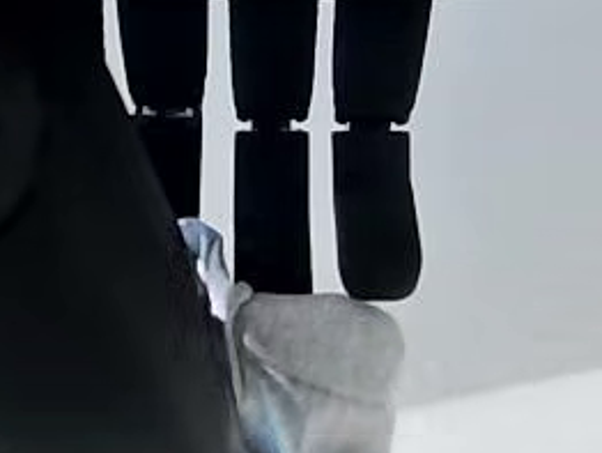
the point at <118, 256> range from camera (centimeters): 7.1
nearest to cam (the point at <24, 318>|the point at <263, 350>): point at <24, 318>
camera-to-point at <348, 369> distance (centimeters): 12.1
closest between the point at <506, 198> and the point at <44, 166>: point at <44, 166>
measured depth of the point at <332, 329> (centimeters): 12.0
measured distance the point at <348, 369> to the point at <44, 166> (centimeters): 7.4
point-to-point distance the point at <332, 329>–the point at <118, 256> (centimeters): 5.6
